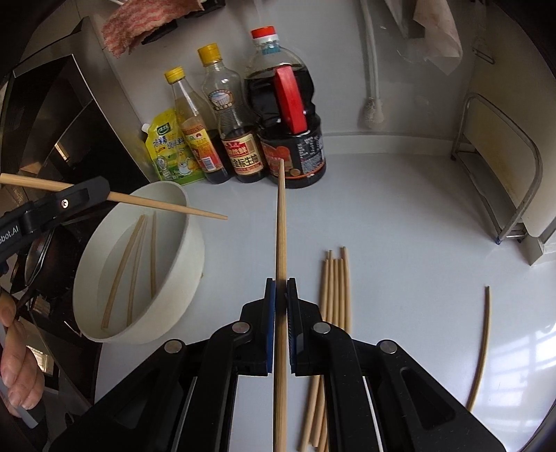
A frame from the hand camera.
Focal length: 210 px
**Question:** Looking at this photo, what's the depth of the round white bowl at <193, 250>, in inches?
**Answer:** ~10.0 in

**Question:** I'd like the distance from the camera to point <126, 313>. (Unit: inches)
**Answer:** ~10.0 in

**Question:** Farther one, point <227, 263> or point <361, 147>?
**Answer:** point <361, 147>

**Question:** Which is the more faraway one, point <140, 177> or point <347, 204>?
**Answer:** point <140, 177>

**Question:** Guess how far point <243, 156> is from the lens. (Unit: inches)
**Answer:** ~13.3 in

